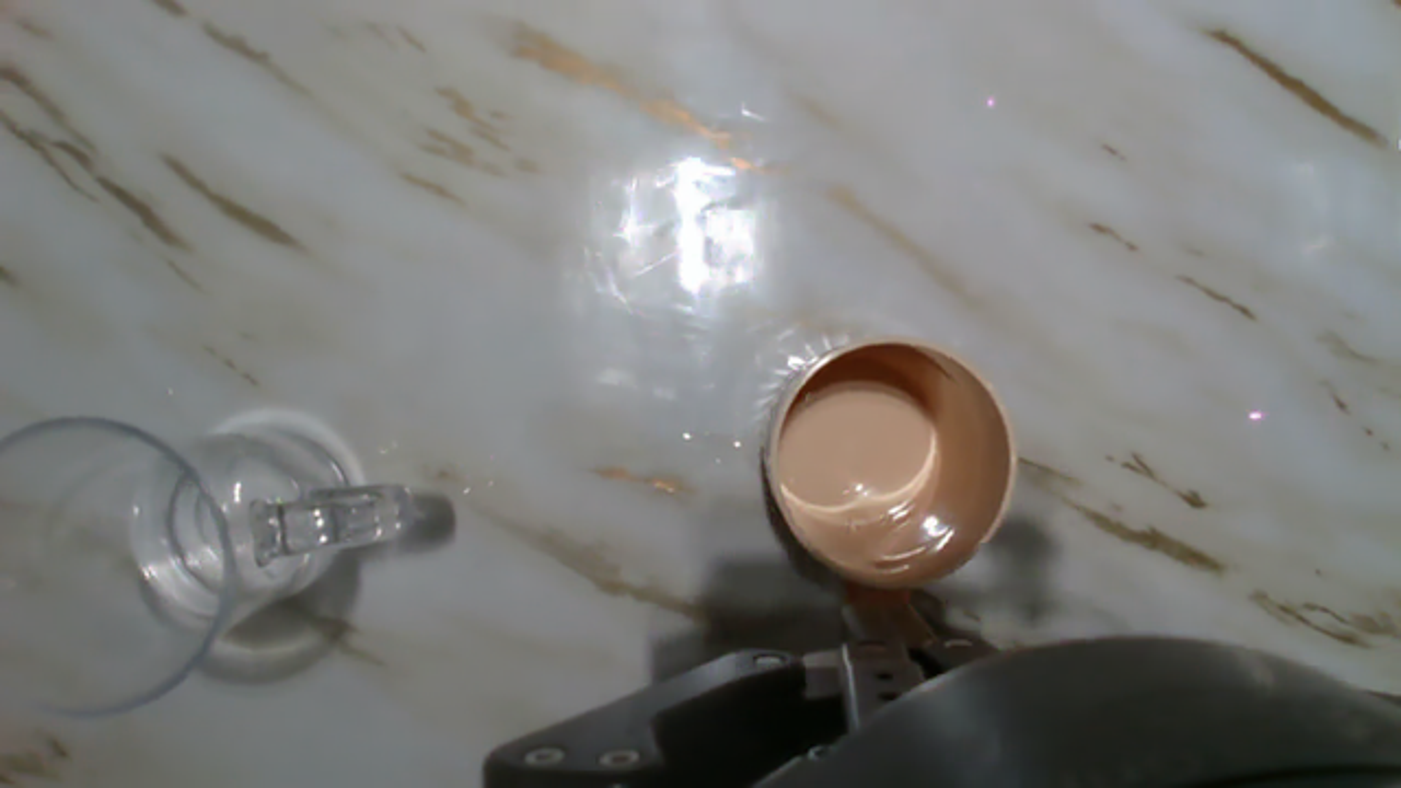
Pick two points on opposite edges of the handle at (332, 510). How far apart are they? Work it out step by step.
Actual span: about 2.3 cm
Opposite edges: (329, 490), (340, 548)
Span in the image = sqrt((340 - 329)^2 + (548 - 490)^2) = 59 px
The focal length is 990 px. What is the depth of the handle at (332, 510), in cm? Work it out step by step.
Depth = focal length * actual span / span in the image = 990 * 2.3 / 59 = 38.6 cm
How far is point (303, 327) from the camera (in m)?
0.430
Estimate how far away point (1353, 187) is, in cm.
42.9
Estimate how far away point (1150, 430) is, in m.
0.432
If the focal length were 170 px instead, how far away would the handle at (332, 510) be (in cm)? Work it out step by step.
Depth = focal length * actual span / span in the image = 170 * 2.3 / 59 = 6.6 cm
